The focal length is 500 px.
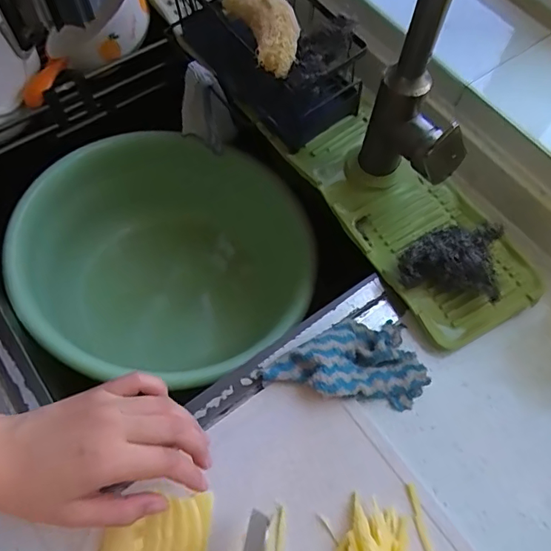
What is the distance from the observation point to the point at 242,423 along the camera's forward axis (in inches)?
16.52

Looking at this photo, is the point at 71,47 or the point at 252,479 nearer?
the point at 252,479

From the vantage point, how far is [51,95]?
0.592 metres

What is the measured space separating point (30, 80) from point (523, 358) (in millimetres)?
608

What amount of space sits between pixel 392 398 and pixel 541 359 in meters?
0.150

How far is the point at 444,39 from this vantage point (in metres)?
0.550

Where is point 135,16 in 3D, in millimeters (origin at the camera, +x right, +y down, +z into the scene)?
(-166, -308, 590)

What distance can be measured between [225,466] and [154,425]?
9.5 cm

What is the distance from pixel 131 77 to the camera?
0.635m

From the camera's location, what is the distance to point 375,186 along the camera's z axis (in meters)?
0.517

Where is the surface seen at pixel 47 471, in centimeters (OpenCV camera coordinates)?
(-14.3, 12.3, 31.4)

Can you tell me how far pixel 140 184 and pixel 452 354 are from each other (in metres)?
0.441

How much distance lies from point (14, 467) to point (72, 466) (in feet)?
0.121

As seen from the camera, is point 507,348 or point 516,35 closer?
point 507,348

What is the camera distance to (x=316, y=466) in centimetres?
40.7

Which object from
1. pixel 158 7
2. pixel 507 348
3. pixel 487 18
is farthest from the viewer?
pixel 158 7

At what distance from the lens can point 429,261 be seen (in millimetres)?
445

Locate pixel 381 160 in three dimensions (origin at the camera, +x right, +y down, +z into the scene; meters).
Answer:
(0.107, -0.116, 0.498)

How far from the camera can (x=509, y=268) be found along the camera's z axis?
46.6cm

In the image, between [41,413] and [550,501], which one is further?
[550,501]

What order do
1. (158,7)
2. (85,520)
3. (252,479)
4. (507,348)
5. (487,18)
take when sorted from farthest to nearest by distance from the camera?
(158,7) > (487,18) > (507,348) > (252,479) > (85,520)

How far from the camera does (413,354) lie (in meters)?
0.452

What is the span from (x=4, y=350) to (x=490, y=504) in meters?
0.429
